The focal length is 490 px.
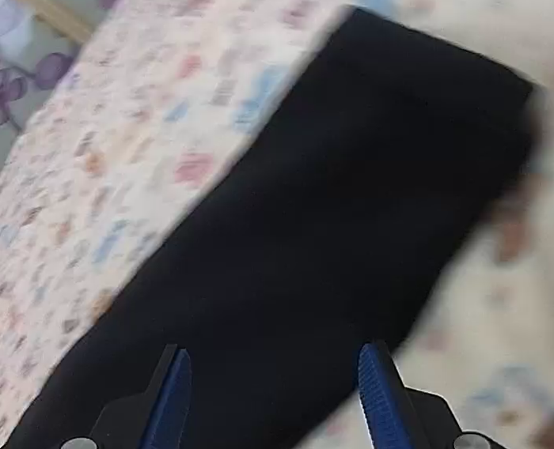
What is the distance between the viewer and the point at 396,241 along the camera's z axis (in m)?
0.169

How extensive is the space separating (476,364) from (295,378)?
0.065m

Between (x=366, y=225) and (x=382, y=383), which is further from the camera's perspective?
(x=366, y=225)

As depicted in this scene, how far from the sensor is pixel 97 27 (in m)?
1.972

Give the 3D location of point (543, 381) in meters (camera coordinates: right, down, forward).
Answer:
(0.072, 0.042, 0.113)

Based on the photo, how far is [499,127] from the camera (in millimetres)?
155

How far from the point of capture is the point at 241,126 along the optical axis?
0.315 meters

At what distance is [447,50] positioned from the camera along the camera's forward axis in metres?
0.178

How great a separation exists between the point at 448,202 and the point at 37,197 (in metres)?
0.810

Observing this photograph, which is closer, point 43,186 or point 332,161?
point 332,161

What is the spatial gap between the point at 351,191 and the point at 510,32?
9.4 centimetres

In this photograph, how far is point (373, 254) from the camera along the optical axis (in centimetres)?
17.2

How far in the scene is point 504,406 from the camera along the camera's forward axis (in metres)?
0.117

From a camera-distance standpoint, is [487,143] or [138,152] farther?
[138,152]

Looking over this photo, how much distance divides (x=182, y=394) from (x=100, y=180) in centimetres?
44.6

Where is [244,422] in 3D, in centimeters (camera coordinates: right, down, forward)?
(-1.2, 7.4, 17.2)

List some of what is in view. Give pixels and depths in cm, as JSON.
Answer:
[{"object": "pants", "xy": [355, 193], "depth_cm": 18.7}]

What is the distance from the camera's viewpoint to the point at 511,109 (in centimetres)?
15.2
